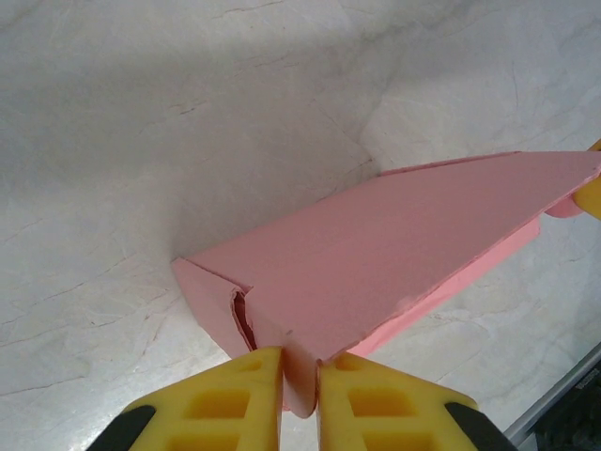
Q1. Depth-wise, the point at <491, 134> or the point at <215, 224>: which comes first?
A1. The point at <215, 224>

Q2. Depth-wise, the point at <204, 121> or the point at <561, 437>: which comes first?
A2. The point at <204, 121>

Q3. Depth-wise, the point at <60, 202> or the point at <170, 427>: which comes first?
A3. The point at <170, 427>

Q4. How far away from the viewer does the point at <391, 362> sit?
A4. Approx. 27.3 centimetres

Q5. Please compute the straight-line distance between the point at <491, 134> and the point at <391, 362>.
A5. Approx. 21.2 centimetres

